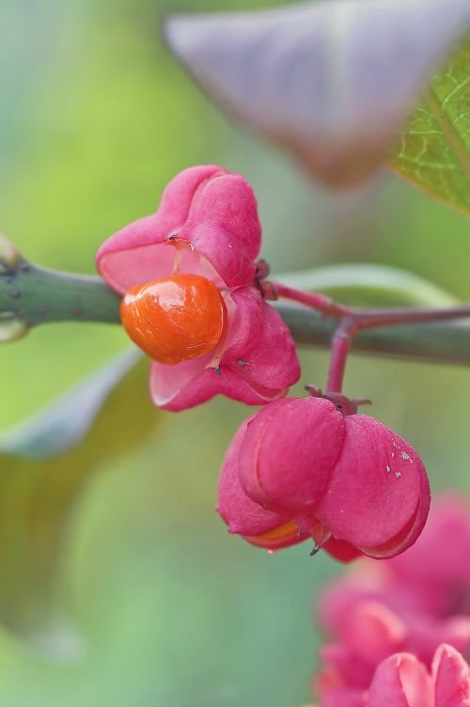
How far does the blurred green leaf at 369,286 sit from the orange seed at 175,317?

Approximately 1.5 inches.

